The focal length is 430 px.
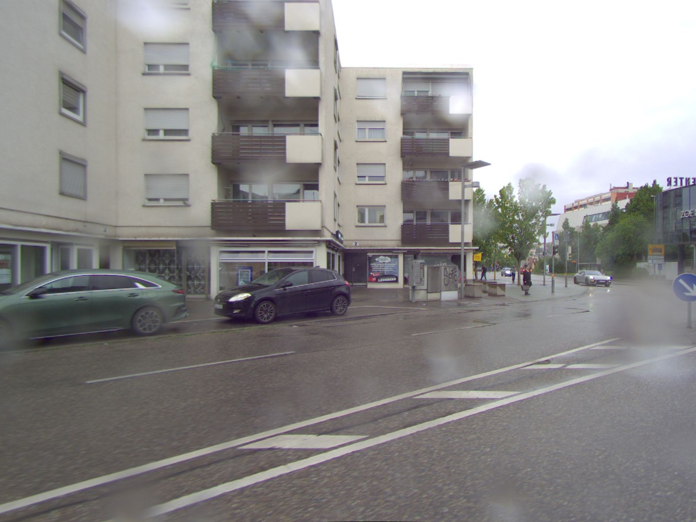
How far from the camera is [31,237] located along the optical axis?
14897mm

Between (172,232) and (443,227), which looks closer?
(172,232)

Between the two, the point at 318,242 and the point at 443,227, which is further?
the point at 443,227

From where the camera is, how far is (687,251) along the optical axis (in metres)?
68.1

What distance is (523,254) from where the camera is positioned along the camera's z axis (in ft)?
123

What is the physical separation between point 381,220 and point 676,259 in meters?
52.4

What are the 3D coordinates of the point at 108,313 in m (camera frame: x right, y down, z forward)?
(-5.05, 1.08, 9.43)

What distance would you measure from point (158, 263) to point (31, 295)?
11989 mm

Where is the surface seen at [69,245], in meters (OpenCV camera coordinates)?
(-10.37, -0.57, 16.76)

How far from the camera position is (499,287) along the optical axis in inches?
845

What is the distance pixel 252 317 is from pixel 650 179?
85795 mm

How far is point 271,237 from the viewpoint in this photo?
755 inches

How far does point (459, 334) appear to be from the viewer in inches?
346

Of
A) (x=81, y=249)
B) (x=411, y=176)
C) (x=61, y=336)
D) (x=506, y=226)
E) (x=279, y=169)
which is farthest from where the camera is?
(x=506, y=226)

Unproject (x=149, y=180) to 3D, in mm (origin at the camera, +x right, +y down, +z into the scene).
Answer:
(-8637, -3387, 19417)

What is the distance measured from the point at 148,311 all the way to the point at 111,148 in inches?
487

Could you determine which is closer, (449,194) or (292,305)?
(292,305)

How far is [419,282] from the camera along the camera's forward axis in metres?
18.1

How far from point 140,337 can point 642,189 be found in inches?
3449

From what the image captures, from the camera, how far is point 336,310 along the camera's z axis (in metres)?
13.5

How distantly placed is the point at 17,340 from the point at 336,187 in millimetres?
21242

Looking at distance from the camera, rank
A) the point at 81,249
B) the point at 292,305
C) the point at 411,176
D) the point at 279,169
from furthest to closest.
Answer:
the point at 411,176
the point at 279,169
the point at 81,249
the point at 292,305

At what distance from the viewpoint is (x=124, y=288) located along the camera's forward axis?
969cm
